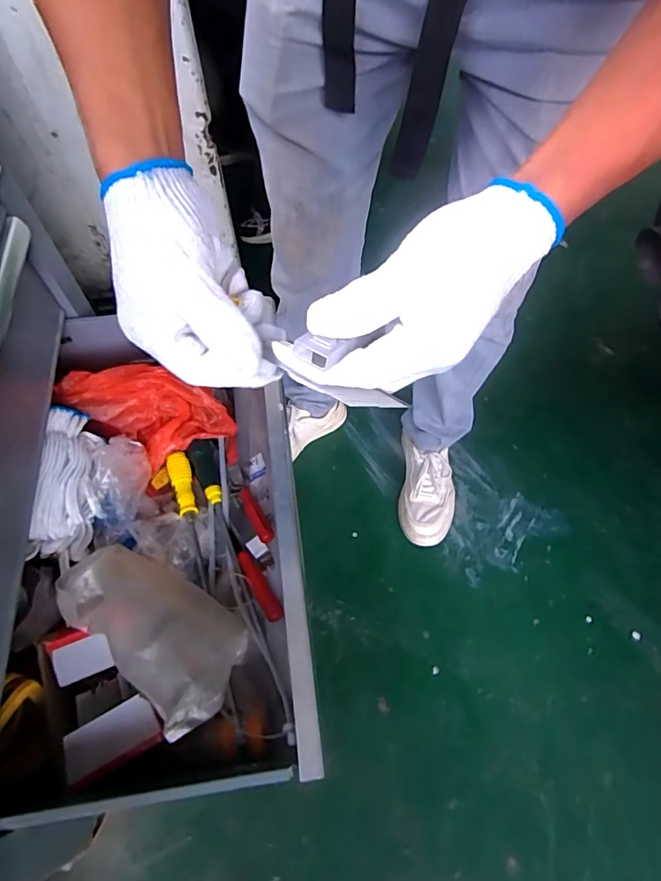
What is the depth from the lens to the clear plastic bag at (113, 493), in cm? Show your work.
Opposite edges: (110, 438), (118, 538)
Real size parallel to the image plane ≈ 13.2 cm
Apparent size = √((118 − 110)² + (538 − 438)²) = 100 px
Focal length ≈ 460 px
Depth = focal length × real size / apparent size = 460 × 13.2 / 100 = 60.7 cm
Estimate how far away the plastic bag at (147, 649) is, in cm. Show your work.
Opposite edges: (83, 558), (217, 713)
Real size parallel to the image plane ≈ 22.8 cm
Apparent size = √((217 − 83)² + (713 − 558)²) = 205 px
Depth = focal length × real size / apparent size = 460 × 22.8 / 205 = 51.2 cm
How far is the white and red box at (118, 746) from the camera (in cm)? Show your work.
Opposite edges: (65, 768), (157, 716)
Real size parallel to the image plane ≈ 11.2 cm
Apparent size = √((157 − 65)² + (768 − 716)²) = 106 px
Depth = focal length × real size / apparent size = 460 × 11.2 / 106 = 48.6 cm
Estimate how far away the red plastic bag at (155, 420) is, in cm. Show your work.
Opposite edges: (54, 387), (236, 432)
Real size parallel to the image plane ≈ 27.4 cm
Apparent size = √((236 − 54)² + (432 − 387)²) = 187 px
Depth = focal length × real size / apparent size = 460 × 27.4 / 187 = 67.4 cm
